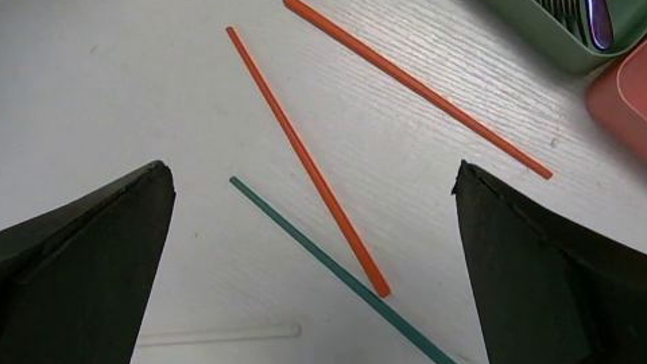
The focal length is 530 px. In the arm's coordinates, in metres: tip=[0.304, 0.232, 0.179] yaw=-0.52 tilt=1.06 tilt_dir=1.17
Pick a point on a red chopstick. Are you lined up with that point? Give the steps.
Red chopstick: at (291, 2)
Going straight down, the gripper lands at: (382, 190)
Gap right in the image ≈ -0.054 m
Gap up in the image ≈ 0.114 m
Image right, in the arm's axes = (cos(yaw), sin(yaw)) = (cos(-0.52), sin(-0.52)) = (0.868, -0.497)
Image up, in the arm's axes = (-sin(yaw), cos(yaw)) = (0.497, 0.868)
Move = gap right * image right + gap up * image up = -0.054 * (0.868, -0.497) + 0.114 * (0.497, 0.868) = (0.010, 0.126) m
Goal = tip + move = (0.304, 0.232) + (0.010, 0.126) = (0.314, 0.358) m
Distance to move = sqrt(0.010^2 + 0.126^2) = 0.126 m
Lined up (within 0.02 m)? 0.126 >= 0.02, so no
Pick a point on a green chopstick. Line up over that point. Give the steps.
Green chopstick: at (438, 357)
Going straight down, the gripper lands at: (382, 190)
Gap right in the image ≈ 0.031 m
Gap up in the image ≈ -0.092 m
Image right, in the arm's axes = (cos(yaw), sin(yaw)) = (cos(-0.52), sin(-0.52)) = (0.868, -0.497)
Image up, in the arm's axes = (-sin(yaw), cos(yaw)) = (0.497, 0.868)
Move = gap right * image right + gap up * image up = 0.031 * (0.868, -0.497) + (-0.092) * (0.497, 0.868) = (-0.019, -0.095) m
Goal = tip + move = (0.304, 0.232) + (-0.019, -0.095) = (0.285, 0.137) m
Distance to move = sqrt((-0.019)^2 + (-0.095)^2) = 0.097 m
Lined up before moving (within 0.02 m)? 0.097 >= 0.02, so no
